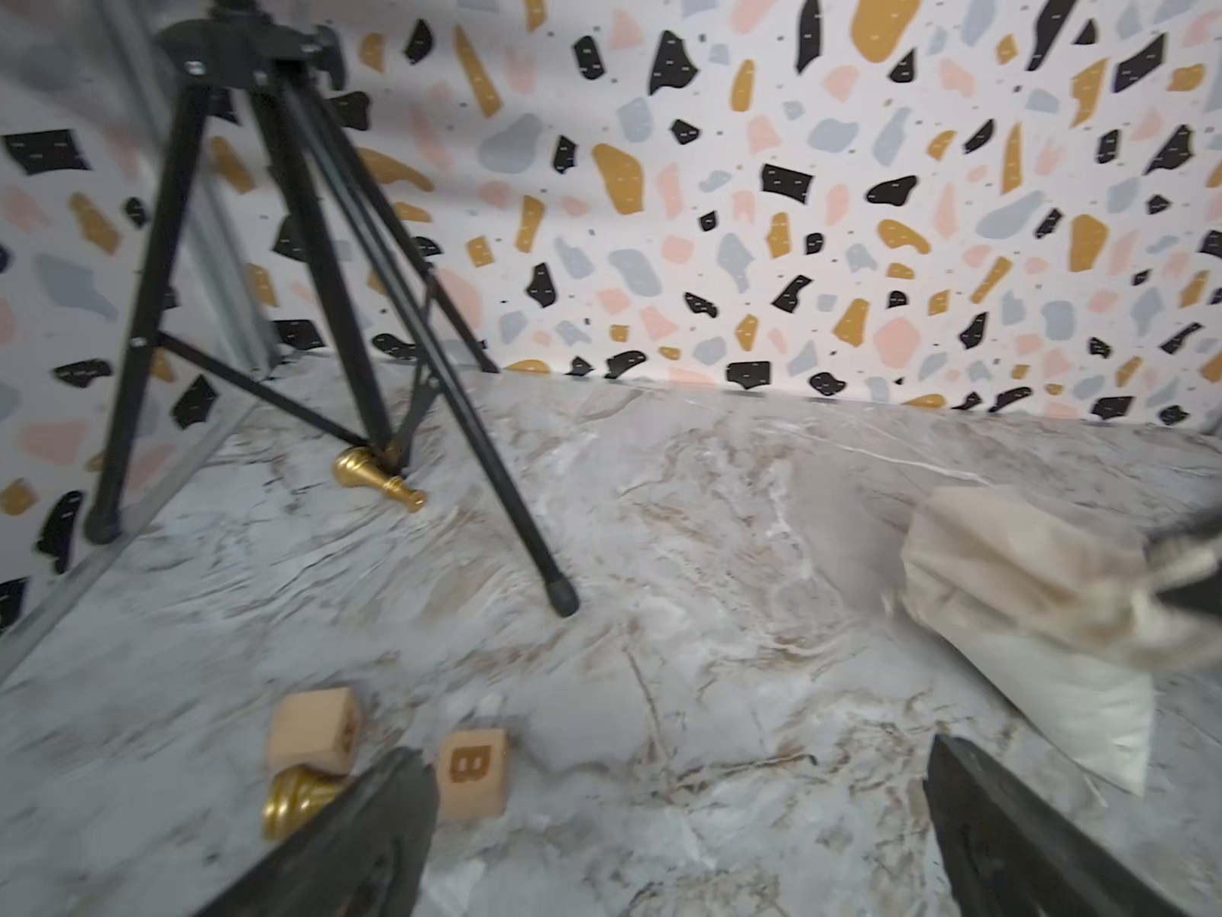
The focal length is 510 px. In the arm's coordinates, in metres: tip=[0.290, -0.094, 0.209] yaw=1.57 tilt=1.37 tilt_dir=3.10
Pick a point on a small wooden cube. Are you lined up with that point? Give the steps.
Small wooden cube: pixel (473, 753)
Where the gripper would land if lowered vertically: below the image
Offset right in the image ≈ -0.075 m
Offset up in the image ≈ 0.075 m
Image right, in the arm's axes = (cos(yaw), sin(yaw)) = (cos(1.57), sin(1.57)) = (0.001, 1.000)
Image up, in the arm's axes = (-sin(yaw), cos(yaw)) = (-1.000, 0.001)
Move = offset right × image right + offset up × image up = -0.075 × (0.001, 1.000) + 0.075 × (-1.000, 0.001) = (-0.075, -0.075) m
Goal = tip + move = (0.290, -0.094) + (-0.075, -0.075) = (0.215, -0.169) m
Length of the move = √((-0.075)² + (-0.075)²) = 0.106 m
Lined up (within 0.02 m)? 0.106 ≥ 0.02, so no
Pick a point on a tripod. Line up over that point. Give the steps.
Tripod: pixel (234, 49)
Where the gripper would land if lowered vertically: below the image
Offset right in the image ≈ -0.209 m
Offset up in the image ≈ 0.247 m
Image right, in the arm's axes = (cos(yaw), sin(yaw)) = (cos(1.57), sin(1.57)) = (0.001, 1.000)
Image up, in the arm's axes = (-sin(yaw), cos(yaw)) = (-1.000, 0.001)
Move = offset right × image right + offset up × image up = -0.209 × (0.001, 1.000) + 0.247 × (-1.000, 0.001) = (-0.247, -0.209) m
Goal = tip + move = (0.290, -0.094) + (-0.247, -0.209) = (0.043, -0.303) m
Length of the move = √((-0.247)² + (-0.209)²) = 0.324 m
Lined up to begin with (within 0.02 m)? 0.324 ≥ 0.02, so no
